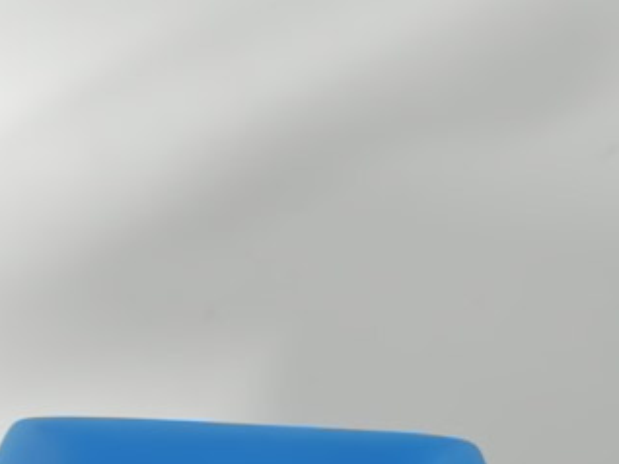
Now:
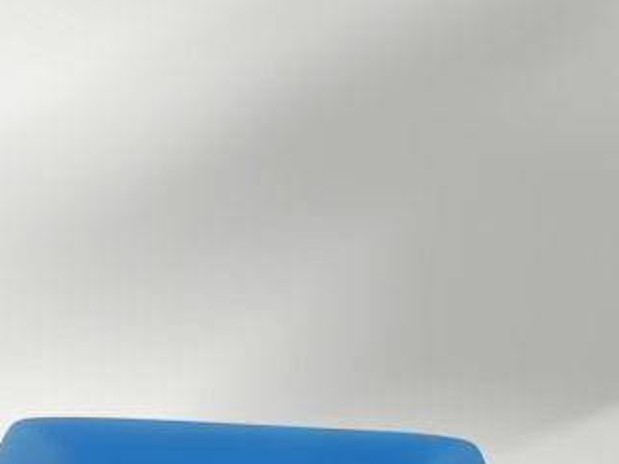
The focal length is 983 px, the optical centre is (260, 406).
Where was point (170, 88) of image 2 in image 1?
out of view
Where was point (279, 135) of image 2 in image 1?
out of view
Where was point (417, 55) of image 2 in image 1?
out of view
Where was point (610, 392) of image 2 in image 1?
out of view
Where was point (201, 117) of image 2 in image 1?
out of view
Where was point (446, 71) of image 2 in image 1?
out of view
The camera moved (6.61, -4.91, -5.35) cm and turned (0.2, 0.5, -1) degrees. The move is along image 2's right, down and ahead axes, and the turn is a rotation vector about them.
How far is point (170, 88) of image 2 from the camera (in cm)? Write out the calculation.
In image 1: out of view, so can't triangulate
Depth: about 19.4 cm
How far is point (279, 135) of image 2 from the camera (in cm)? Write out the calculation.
In image 1: out of view, so can't triangulate
Depth: about 19.7 cm
